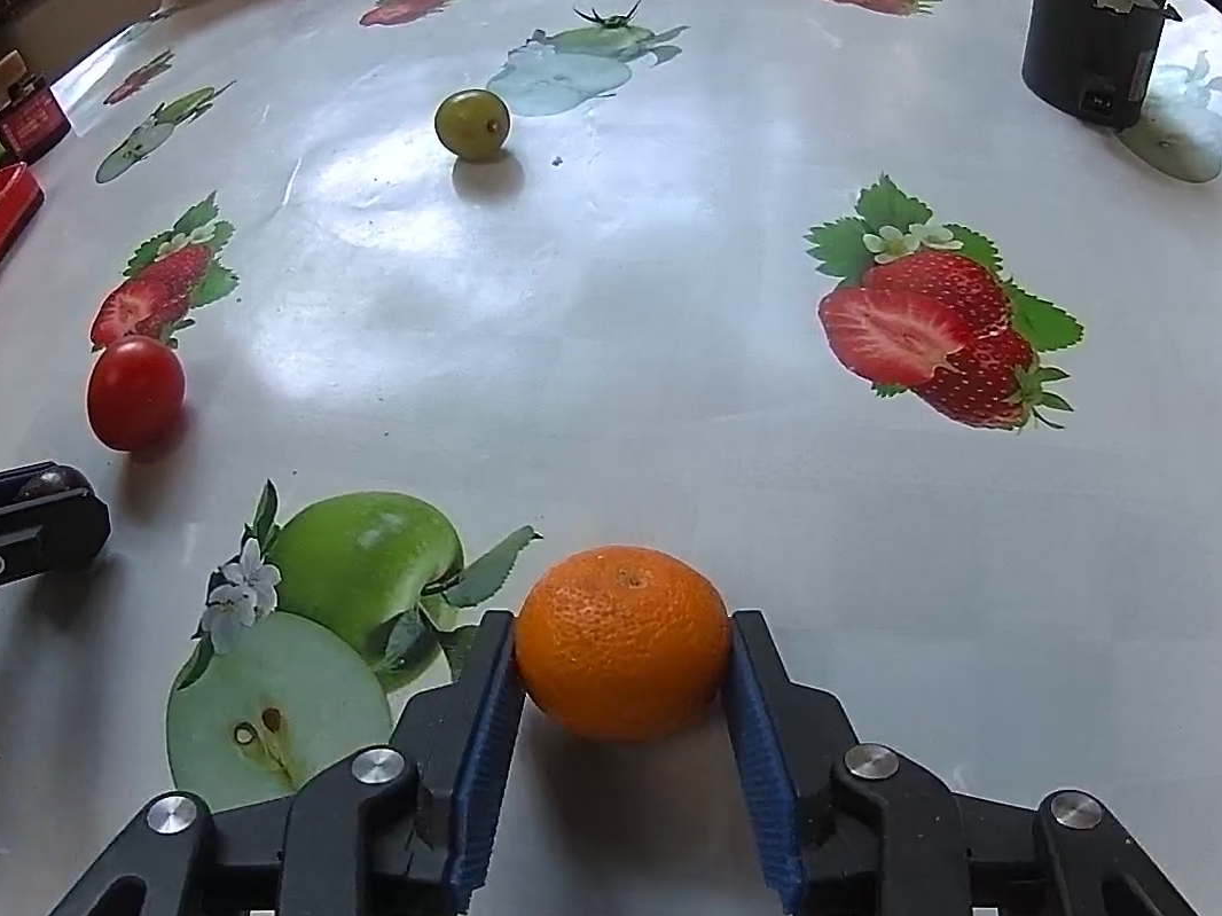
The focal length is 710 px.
[request] Would you mind estimating how wide the round orange mandarin is? In millimeters, please. Use a full sentence.
[reply] In reality, the round orange mandarin is 34 mm wide.
[request] What depth would a depth sensor at the camera report for the round orange mandarin? In millimeters, please. Use a full sentence.
[reply] In camera coordinates, the round orange mandarin has a depth of 103 mm.
